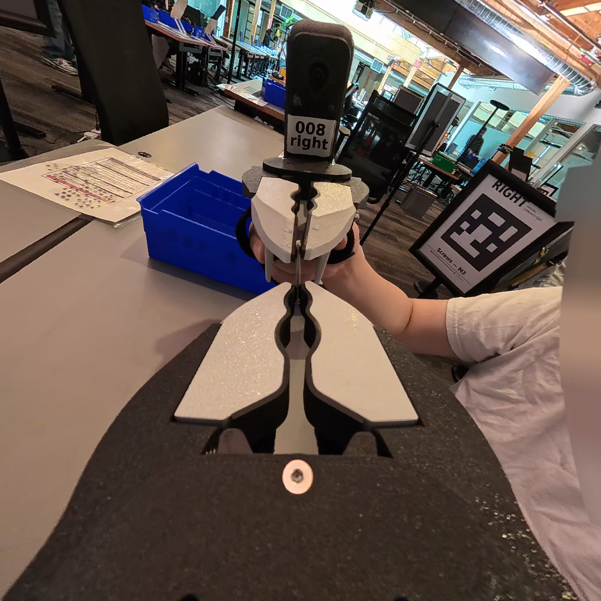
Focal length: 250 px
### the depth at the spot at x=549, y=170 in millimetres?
4999

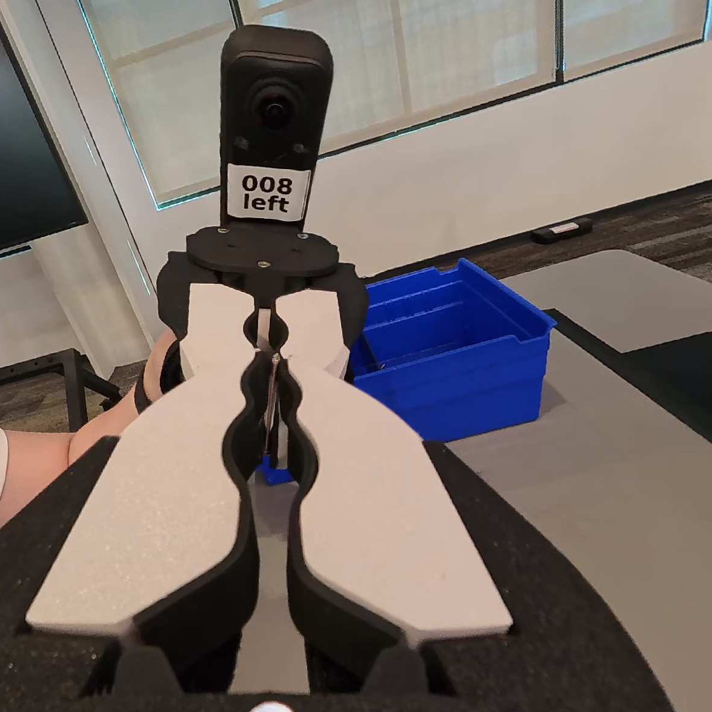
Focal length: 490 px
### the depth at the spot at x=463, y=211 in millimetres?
3028

